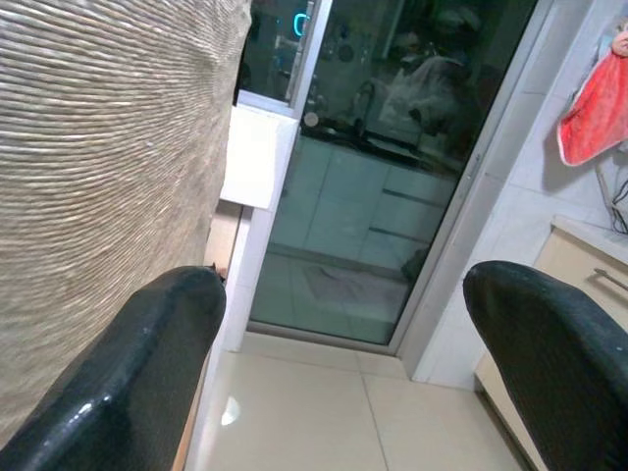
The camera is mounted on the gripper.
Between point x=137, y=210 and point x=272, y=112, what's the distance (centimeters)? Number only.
94

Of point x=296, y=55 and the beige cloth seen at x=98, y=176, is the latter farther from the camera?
no

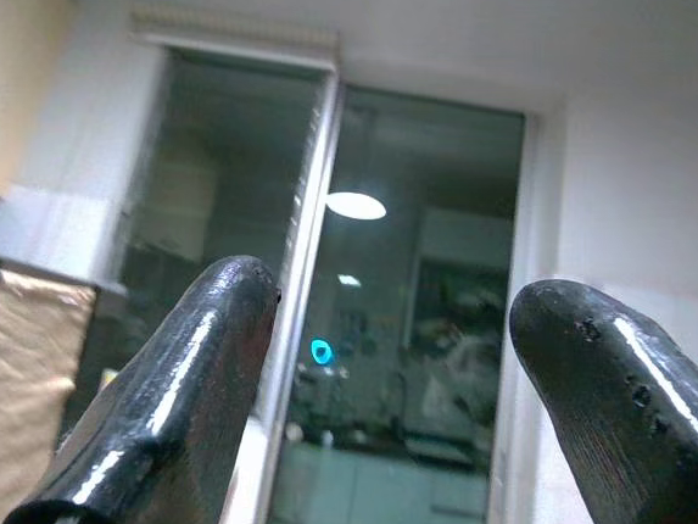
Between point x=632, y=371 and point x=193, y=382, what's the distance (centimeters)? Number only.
6

